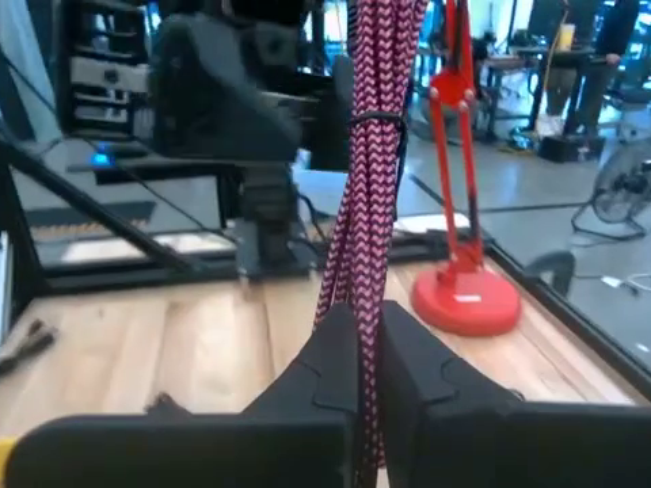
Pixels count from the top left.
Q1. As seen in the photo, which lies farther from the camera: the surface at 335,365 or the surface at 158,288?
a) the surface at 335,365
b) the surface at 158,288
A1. b) the surface at 158,288

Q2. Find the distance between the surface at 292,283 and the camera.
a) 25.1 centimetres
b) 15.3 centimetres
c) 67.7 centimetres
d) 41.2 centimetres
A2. c) 67.7 centimetres

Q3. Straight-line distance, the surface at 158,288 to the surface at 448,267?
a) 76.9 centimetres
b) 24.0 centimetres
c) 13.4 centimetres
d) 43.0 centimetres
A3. d) 43.0 centimetres

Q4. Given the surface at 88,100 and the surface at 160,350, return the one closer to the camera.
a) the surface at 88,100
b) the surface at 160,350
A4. a) the surface at 88,100

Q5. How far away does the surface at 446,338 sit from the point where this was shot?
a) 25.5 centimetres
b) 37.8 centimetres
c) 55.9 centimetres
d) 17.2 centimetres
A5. c) 55.9 centimetres

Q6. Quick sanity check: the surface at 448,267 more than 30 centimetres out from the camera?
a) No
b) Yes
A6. b) Yes

